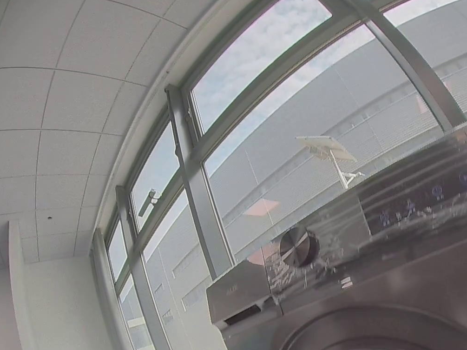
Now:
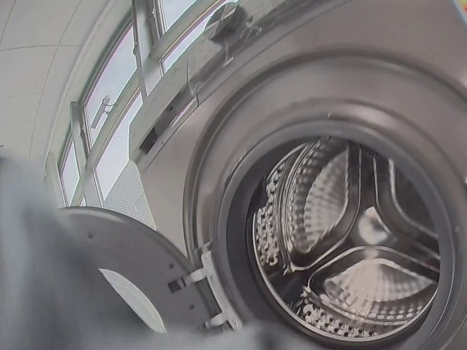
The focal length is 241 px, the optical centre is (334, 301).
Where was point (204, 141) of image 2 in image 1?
[288, 342]
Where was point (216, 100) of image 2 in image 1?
[298, 318]
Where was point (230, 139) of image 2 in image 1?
[311, 347]
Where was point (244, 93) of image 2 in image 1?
[321, 318]
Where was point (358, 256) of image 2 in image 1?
out of view
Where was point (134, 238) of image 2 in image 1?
out of view
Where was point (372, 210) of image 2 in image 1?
out of view
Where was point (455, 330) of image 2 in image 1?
out of view
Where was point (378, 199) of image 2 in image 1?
hidden
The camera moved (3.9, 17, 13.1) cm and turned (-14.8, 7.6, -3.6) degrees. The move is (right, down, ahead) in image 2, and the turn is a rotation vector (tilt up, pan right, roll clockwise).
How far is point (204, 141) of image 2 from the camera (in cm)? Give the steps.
In image 1: (288, 342)
Lens distortion: too large to triangulate
Depth by eye ≈ 25.8 cm
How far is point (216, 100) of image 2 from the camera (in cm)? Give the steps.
In image 1: (298, 318)
Lens distortion: too large to triangulate
Depth by eye ≈ 22.3 cm
